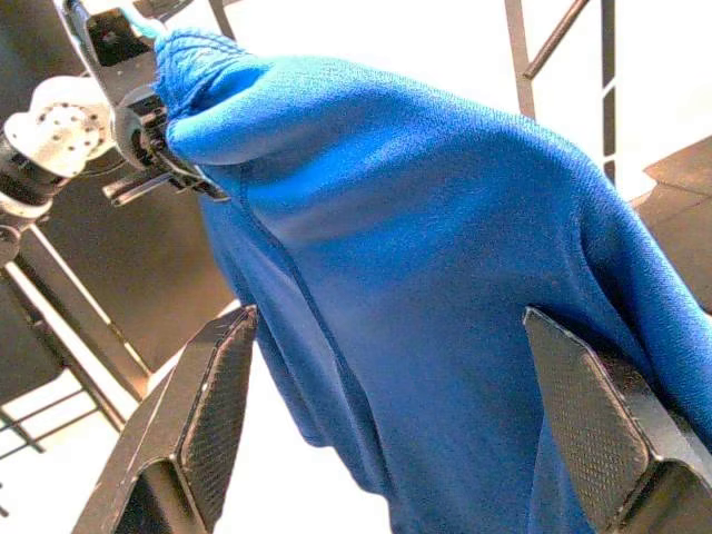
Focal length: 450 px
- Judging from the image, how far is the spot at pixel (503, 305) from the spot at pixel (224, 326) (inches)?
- about 2.6 in
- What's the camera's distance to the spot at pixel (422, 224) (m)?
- about 0.121 m
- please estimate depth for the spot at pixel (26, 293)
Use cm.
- about 94.5 cm
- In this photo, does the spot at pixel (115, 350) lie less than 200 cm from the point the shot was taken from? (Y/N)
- Y
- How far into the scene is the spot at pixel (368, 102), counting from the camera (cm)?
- about 11.3 cm
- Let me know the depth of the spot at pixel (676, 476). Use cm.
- about 6.4 cm
